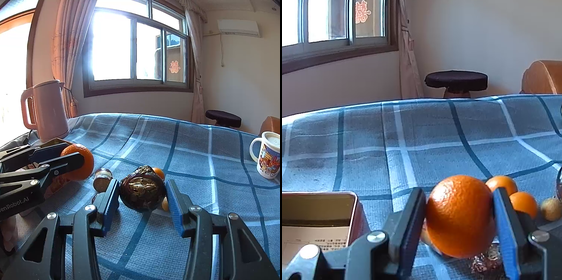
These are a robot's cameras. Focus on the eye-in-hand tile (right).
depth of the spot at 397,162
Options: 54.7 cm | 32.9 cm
32.9 cm
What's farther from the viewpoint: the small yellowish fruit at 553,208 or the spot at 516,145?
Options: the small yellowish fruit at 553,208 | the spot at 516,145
the spot at 516,145
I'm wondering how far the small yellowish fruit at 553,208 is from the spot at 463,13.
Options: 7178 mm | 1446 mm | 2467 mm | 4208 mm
2467 mm
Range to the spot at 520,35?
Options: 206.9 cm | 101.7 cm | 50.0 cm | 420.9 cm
206.9 cm
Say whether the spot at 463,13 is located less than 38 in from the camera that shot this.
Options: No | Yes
No
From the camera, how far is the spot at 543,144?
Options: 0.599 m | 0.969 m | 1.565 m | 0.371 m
0.371 m
